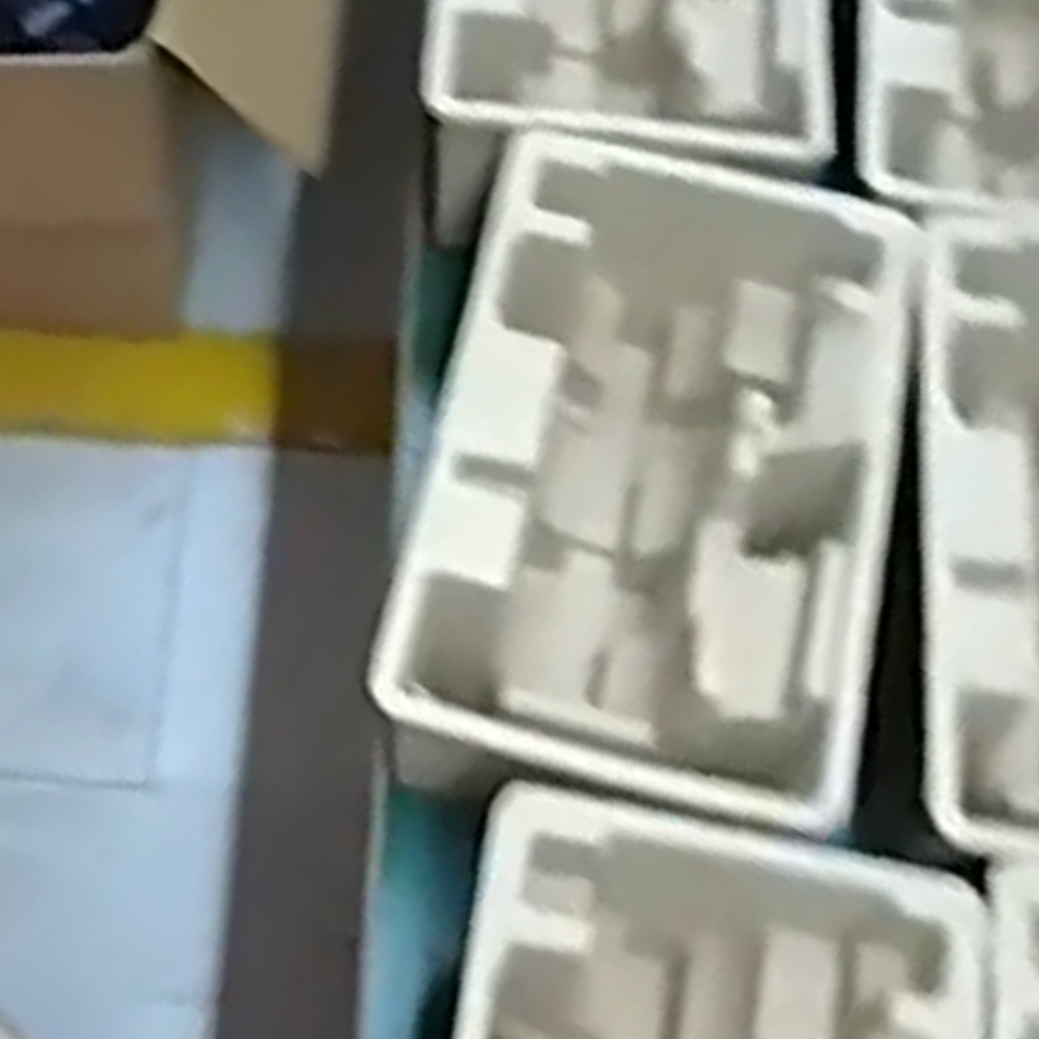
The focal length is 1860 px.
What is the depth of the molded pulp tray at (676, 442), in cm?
64.6
